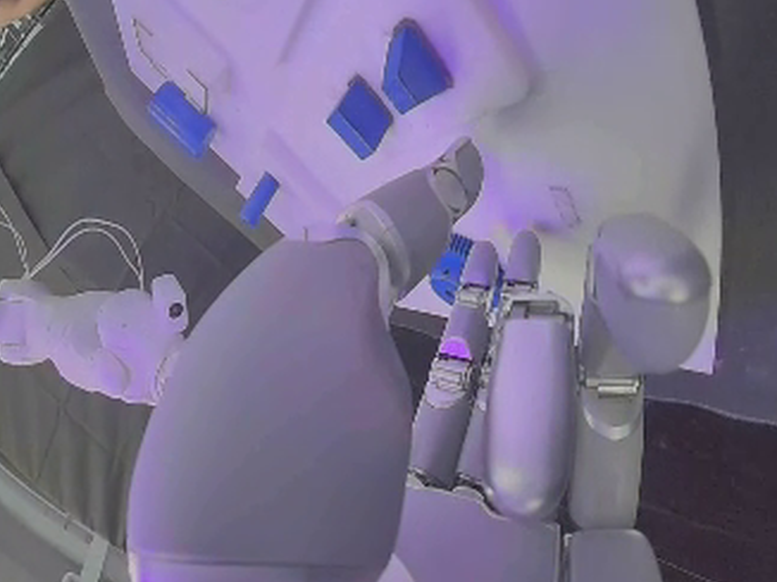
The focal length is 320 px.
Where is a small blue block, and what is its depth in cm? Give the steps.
Location: (413, 75)
Endpoints: (391, 39), (427, 99)
Size in the image = sqrt((427 - 391)**2 + (99 - 39)**2) = 70 px
True size ~ 1.9 cm
Distance = focal length * true size / size in the image = 320 * 1.9 / 70 = 8.7 cm
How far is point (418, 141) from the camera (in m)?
0.132
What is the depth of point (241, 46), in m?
0.145
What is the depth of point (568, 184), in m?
0.111
